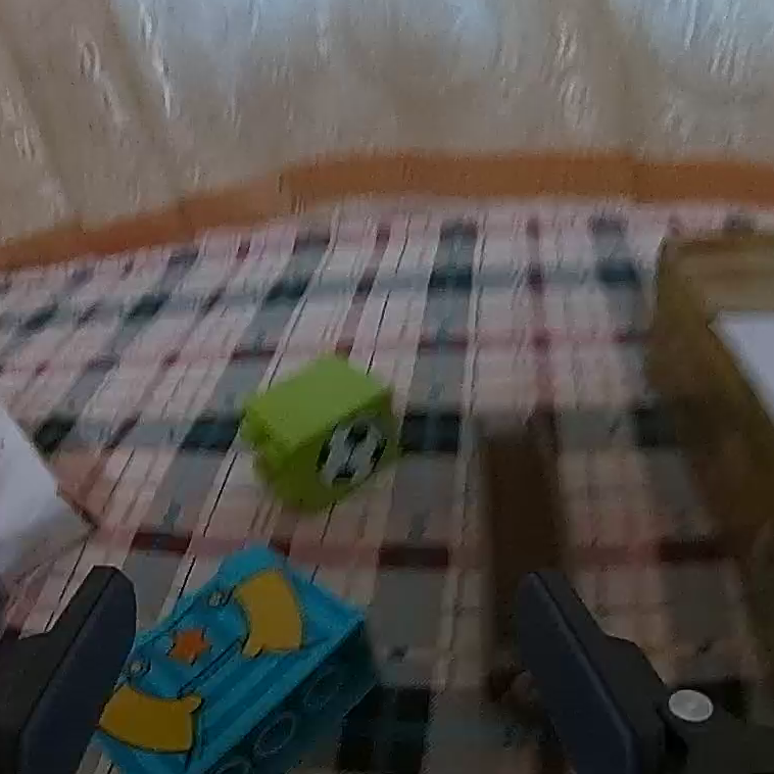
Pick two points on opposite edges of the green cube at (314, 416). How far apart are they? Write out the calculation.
Physical size: about 4.3 cm
Opposite edges: (287, 374), (359, 486)
Size in the image = sqrt((359 - 287)^2 + (486 - 374)^2) = 133 px
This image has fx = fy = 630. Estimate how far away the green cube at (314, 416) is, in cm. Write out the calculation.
Distance = focal length * physical size / size in the image = 630 * 4.3 / 133 = 20.4 cm
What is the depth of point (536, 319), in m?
0.262
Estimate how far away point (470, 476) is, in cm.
20.0
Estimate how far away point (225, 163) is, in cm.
36.7
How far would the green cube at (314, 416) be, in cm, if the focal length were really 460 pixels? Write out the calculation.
Distance = focal length * physical size / size in the image = 460 * 4.3 / 133 = 14.9 cm
